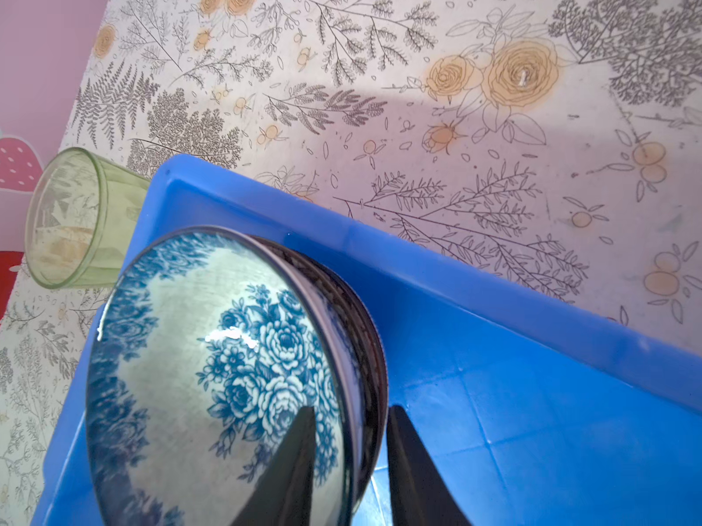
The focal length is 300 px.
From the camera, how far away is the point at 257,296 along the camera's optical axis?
0.429 feet

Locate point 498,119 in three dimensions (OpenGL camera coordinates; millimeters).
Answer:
(89, 82, -177)

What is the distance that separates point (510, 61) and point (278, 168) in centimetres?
17.2

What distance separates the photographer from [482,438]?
0.159m

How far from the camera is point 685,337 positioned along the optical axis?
0.137 m

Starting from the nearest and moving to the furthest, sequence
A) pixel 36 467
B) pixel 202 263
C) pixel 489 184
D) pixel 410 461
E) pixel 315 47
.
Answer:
pixel 410 461 < pixel 202 263 < pixel 489 184 < pixel 315 47 < pixel 36 467

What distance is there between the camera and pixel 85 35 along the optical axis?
40.1cm

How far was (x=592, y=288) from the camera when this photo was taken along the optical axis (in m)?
0.152

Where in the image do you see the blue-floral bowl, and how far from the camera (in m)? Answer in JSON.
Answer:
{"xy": [208, 355], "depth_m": 0.139}

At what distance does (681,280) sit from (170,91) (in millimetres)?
413

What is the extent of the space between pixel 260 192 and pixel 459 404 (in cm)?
14.6

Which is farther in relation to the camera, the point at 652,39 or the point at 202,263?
the point at 652,39

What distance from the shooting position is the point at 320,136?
0.224m

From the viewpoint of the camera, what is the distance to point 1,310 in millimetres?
427

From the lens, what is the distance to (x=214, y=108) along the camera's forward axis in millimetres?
271

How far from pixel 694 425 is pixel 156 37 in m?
0.503

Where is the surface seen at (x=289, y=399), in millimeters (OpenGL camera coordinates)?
(-27, -57, -133)

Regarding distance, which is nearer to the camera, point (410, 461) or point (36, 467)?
point (410, 461)
